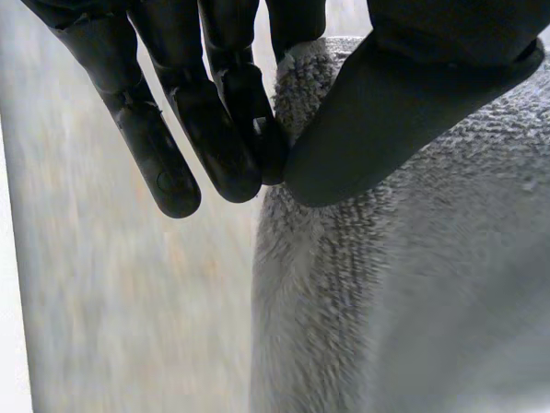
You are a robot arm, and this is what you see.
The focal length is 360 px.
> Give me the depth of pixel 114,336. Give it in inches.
24.6
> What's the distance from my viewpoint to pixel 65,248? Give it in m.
0.654
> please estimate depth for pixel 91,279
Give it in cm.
64.8
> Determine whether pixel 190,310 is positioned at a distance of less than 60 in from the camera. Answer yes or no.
Yes.
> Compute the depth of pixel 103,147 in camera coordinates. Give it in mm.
686
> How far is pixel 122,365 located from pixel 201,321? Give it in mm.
150
